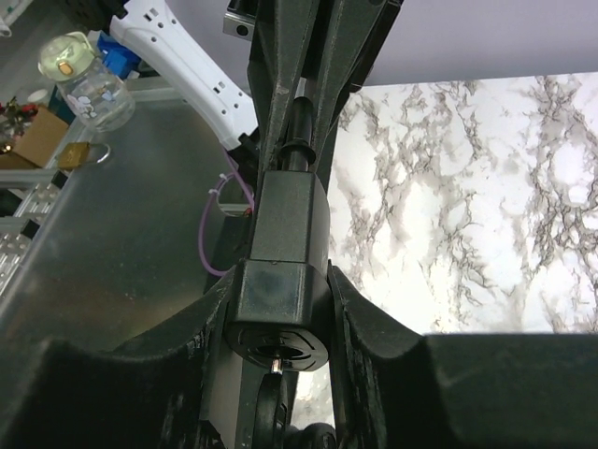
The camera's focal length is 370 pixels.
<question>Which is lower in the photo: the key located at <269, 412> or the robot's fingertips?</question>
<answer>the key located at <269, 412></answer>
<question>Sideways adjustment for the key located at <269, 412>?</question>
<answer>left 0.3 cm</answer>
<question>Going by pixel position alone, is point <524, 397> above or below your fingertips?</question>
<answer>below</answer>
